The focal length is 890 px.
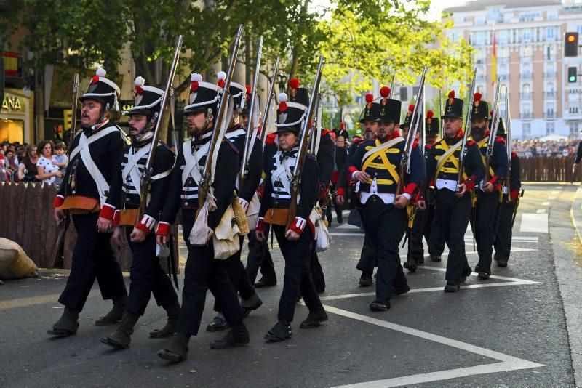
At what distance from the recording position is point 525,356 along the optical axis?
6.36 m

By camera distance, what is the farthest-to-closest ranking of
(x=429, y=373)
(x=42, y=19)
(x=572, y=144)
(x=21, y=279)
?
(x=572, y=144) > (x=42, y=19) > (x=21, y=279) > (x=429, y=373)

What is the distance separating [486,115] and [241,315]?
4772mm

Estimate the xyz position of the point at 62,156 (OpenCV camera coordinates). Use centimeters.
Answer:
(-412, -68, 1614)

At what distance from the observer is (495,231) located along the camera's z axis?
1096 centimetres

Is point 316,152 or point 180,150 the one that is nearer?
point 180,150

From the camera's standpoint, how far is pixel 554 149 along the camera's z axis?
53.4 metres

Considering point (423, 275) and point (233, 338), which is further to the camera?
point (423, 275)

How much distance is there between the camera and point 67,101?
2823 centimetres

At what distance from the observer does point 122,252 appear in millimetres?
10547

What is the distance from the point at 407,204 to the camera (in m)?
8.35

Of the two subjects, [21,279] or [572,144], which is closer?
[21,279]

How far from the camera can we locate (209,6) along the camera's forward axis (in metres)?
24.2

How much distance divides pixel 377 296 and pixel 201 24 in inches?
649

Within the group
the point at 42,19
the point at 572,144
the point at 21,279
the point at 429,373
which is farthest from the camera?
the point at 572,144

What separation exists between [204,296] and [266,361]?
64 centimetres

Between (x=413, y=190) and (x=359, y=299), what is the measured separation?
4.19ft

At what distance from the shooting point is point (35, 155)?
16438mm

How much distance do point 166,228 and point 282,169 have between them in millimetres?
1345

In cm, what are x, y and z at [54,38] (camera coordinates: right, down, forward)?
(-618, -405, 2331)

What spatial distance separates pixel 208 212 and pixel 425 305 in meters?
2.95

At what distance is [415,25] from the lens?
3331 cm

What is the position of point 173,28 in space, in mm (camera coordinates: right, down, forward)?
(-2912, -4102, 22141)
